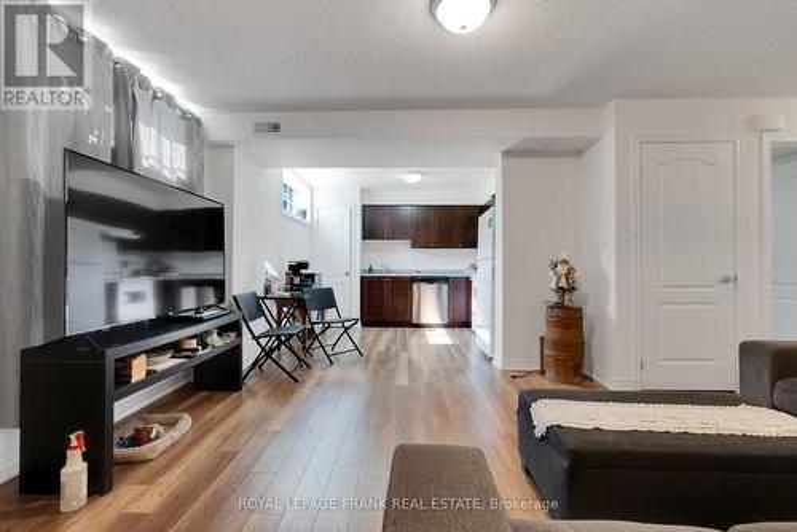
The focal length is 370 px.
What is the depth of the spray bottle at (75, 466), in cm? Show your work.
Opposite edges: (73, 432), (73, 511)
True span ≈ 32.2 cm
Span in the image = 511 - 432 = 79 px
Distance = focal length × true span / span in the image = 370 × 32.2 / 79 = 150.8 cm
